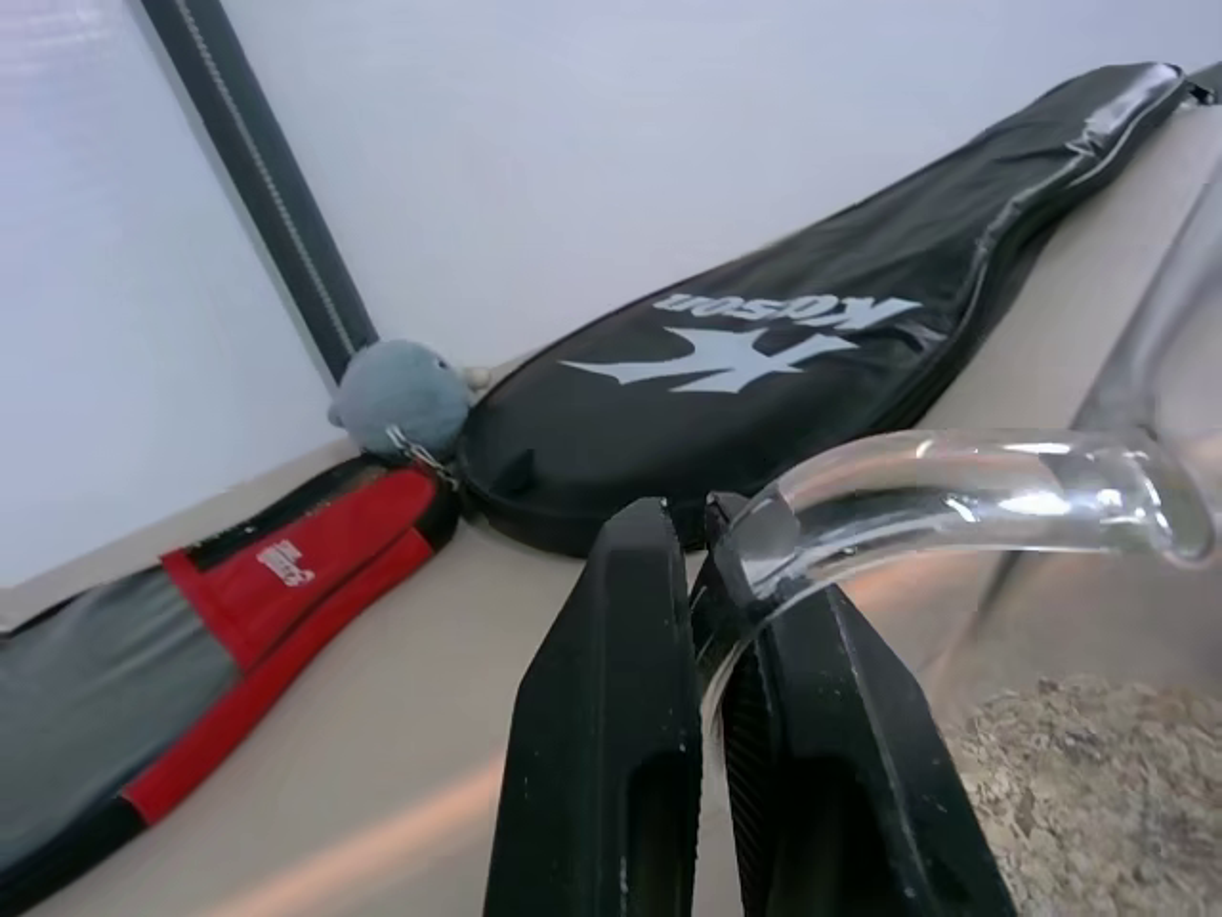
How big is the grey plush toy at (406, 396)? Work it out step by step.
Actual size ≈ 6.2 cm
Endpoints: (381, 455), (428, 348)
Apparent size = √((428 − 381)² + (455 − 348)²) = 117 px
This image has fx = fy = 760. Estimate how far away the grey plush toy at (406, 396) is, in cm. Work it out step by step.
Depth = focal length × actual size / apparent size = 760 × 6.2 / 117 = 40.3 cm
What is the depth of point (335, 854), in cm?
22.2
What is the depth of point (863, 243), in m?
0.44
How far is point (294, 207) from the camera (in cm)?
62.6
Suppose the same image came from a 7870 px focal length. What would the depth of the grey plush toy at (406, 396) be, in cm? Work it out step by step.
Depth = focal length × actual size / apparent size = 7870 × 6.2 / 117 = 417.0 cm
